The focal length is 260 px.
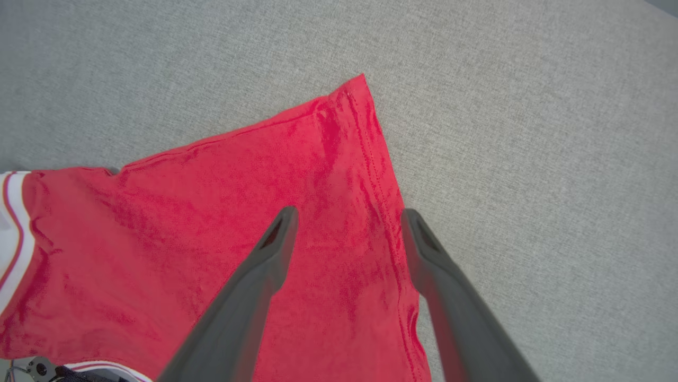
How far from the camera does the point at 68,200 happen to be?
0.667 ft

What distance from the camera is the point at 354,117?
18.8 centimetres

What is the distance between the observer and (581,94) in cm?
19.4

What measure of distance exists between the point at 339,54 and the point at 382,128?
0.215 feet

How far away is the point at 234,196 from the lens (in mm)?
198

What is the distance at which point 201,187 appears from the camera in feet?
0.652

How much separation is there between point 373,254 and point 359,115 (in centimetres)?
10.2

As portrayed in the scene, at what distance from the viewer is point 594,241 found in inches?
7.61

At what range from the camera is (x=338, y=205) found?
191 millimetres

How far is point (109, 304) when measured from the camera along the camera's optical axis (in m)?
0.215

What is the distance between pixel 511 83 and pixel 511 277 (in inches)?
5.82

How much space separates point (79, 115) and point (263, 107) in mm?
158

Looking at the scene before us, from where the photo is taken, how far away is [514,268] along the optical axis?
0.194 m

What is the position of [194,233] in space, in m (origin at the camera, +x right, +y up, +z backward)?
(-0.113, -0.033, -0.201)

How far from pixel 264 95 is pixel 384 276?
164mm

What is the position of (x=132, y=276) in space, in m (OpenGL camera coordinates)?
(-0.171, -0.070, -0.210)

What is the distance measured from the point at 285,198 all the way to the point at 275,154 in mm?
34

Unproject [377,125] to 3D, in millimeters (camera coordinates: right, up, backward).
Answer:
(28, 48, -190)
